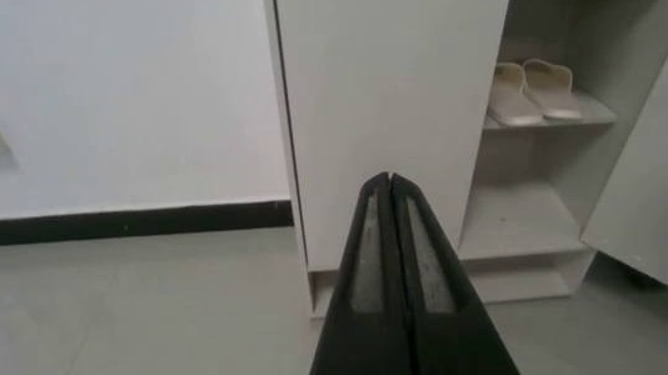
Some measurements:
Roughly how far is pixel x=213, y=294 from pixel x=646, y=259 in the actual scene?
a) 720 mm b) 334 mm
a

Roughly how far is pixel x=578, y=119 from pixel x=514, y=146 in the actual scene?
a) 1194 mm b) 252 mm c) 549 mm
b

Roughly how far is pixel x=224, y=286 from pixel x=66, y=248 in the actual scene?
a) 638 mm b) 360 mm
b

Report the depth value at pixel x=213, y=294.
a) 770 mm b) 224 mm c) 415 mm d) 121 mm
a

